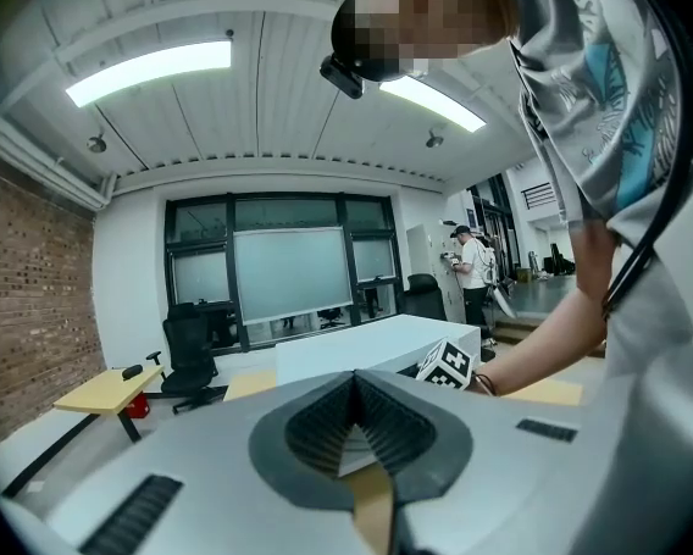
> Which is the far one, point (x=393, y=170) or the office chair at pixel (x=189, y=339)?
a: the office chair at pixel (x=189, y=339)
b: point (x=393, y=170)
b
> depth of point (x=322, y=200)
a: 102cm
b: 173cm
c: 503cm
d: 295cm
d
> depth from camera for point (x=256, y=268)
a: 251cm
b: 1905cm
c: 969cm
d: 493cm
a
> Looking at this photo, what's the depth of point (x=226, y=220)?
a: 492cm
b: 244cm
b
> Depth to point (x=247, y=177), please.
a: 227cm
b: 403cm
a
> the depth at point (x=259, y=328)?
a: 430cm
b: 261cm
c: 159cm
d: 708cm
b
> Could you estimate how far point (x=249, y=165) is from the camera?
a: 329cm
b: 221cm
b
